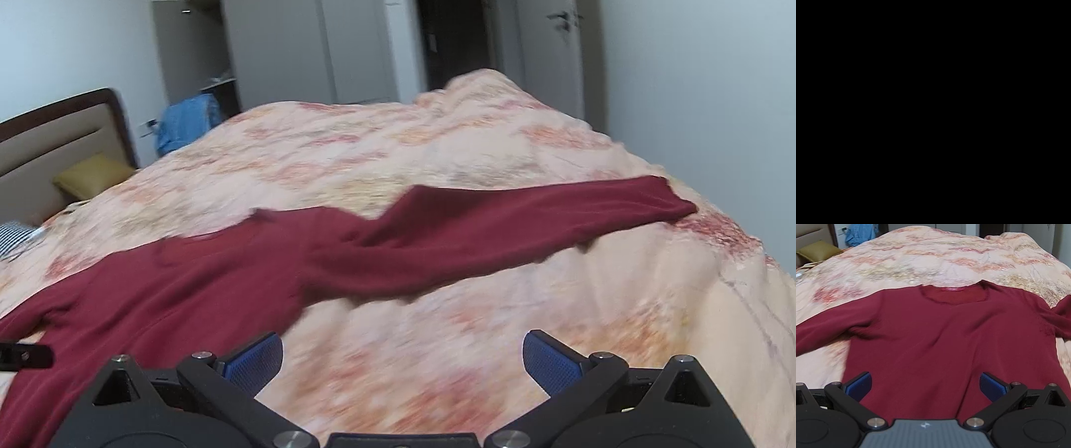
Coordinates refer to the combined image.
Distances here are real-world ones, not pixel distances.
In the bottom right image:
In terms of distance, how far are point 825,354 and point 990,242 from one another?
1292 millimetres

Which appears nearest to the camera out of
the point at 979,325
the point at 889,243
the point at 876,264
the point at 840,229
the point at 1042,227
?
the point at 979,325

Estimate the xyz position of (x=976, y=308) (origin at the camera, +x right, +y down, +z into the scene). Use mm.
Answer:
(92, -59, 347)

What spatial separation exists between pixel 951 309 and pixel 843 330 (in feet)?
0.74

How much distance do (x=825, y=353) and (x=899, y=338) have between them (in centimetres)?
14.7

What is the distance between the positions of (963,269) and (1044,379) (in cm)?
49.2

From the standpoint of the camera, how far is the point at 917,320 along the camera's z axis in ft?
1.08

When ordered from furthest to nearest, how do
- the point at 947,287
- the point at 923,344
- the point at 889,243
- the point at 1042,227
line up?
1. the point at 1042,227
2. the point at 889,243
3. the point at 947,287
4. the point at 923,344

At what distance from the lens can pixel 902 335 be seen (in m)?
0.30

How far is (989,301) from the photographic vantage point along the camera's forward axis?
376 millimetres

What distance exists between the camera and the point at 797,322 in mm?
353

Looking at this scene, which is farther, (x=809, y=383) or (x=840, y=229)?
(x=840, y=229)

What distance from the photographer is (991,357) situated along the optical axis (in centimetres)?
24.9

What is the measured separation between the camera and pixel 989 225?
3319 millimetres

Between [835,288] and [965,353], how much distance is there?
504 millimetres

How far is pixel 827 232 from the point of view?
4.727 ft

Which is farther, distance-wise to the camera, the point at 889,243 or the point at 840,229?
the point at 840,229

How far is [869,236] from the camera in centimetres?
208.6

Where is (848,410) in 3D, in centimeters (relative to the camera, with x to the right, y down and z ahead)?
(-3.8, 3.4, 6.5)

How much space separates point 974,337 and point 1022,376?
4.30 inches

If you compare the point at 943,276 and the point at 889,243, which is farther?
the point at 889,243

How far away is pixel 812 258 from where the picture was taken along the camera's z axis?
1.15m

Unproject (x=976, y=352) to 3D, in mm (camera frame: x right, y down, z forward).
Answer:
(70, 26, 263)
